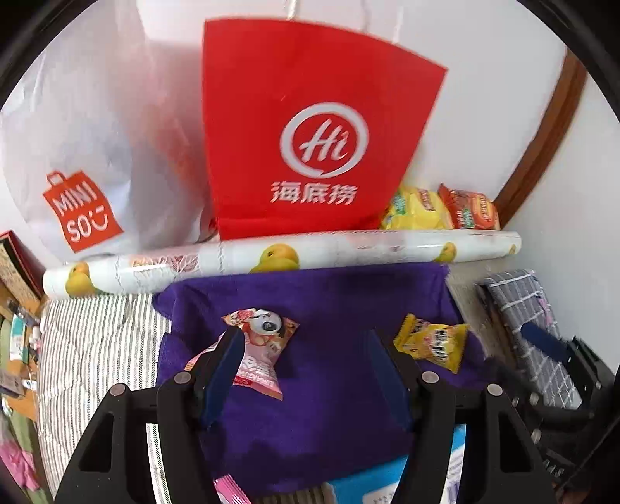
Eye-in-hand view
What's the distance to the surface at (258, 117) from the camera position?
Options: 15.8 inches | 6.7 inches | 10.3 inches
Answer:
6.7 inches
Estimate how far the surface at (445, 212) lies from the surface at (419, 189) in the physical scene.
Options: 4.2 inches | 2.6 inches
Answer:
2.6 inches
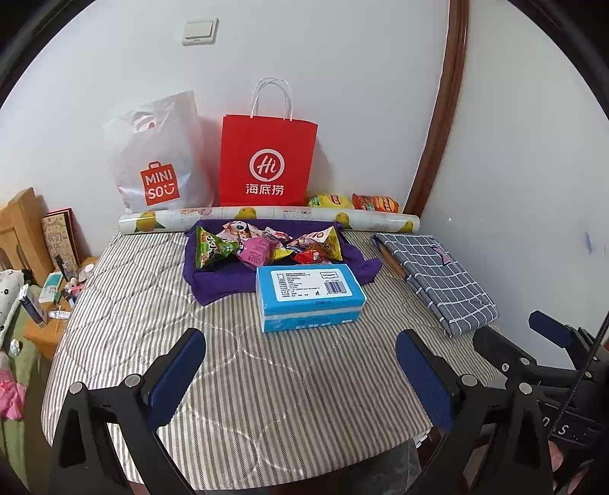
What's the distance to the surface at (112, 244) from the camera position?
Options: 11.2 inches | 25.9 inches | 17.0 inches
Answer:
17.0 inches
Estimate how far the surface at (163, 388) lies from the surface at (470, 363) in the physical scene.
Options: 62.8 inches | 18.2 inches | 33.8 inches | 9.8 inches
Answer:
18.2 inches
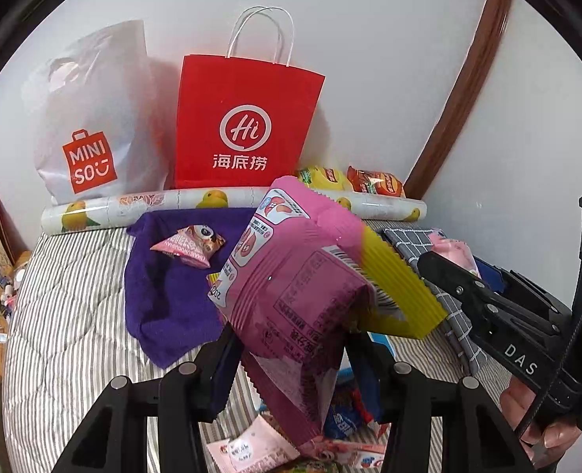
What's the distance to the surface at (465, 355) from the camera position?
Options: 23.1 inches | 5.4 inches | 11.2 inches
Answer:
11.2 inches
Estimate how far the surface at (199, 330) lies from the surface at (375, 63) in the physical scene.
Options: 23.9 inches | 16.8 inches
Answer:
23.9 inches
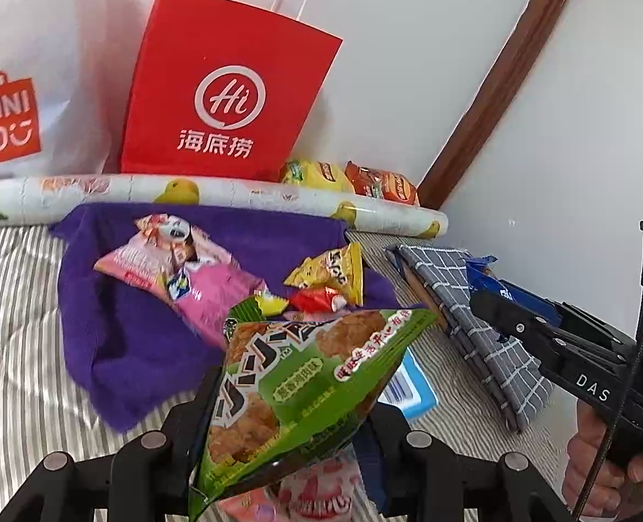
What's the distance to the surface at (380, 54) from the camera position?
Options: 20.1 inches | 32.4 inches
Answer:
20.1 inches
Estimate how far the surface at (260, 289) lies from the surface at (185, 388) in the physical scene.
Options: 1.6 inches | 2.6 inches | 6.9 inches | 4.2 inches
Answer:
4.2 inches
